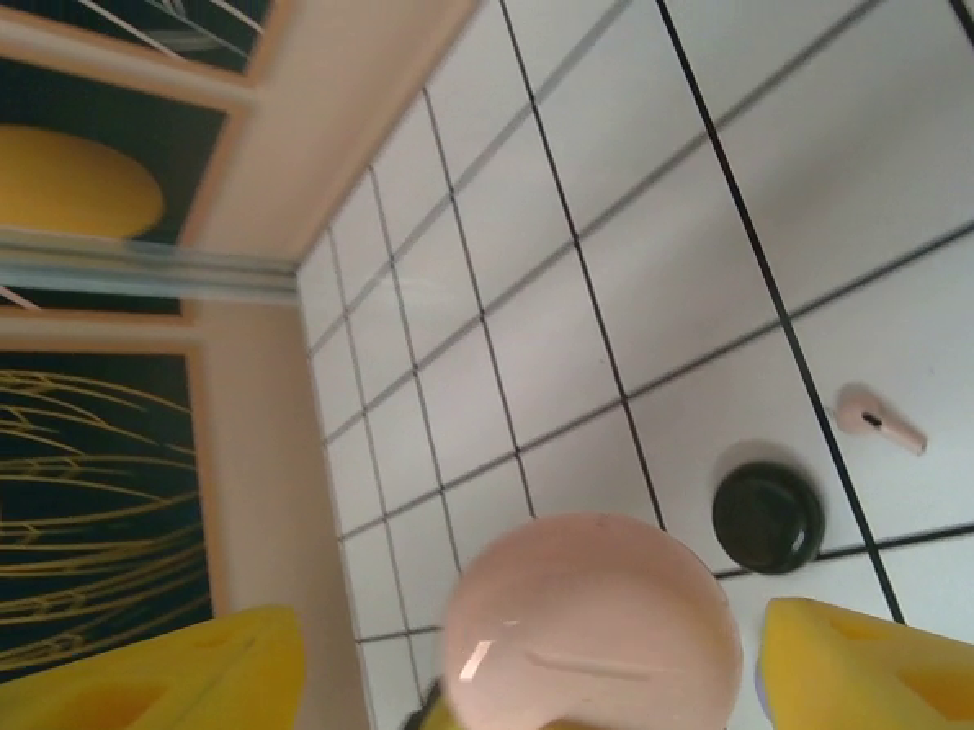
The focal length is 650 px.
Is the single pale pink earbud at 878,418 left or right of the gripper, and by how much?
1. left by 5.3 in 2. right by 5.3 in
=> 2
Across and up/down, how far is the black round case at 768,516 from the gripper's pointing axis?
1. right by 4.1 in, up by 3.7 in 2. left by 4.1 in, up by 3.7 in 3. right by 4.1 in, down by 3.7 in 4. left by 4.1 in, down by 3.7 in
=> 3
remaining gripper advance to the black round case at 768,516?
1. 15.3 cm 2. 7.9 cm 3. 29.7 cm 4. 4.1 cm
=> 1
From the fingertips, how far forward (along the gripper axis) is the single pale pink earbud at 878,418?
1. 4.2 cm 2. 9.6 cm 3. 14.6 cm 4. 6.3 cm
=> 3
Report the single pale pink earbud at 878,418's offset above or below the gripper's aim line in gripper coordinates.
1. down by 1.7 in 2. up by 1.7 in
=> 1
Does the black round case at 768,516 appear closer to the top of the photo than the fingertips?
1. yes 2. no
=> 1
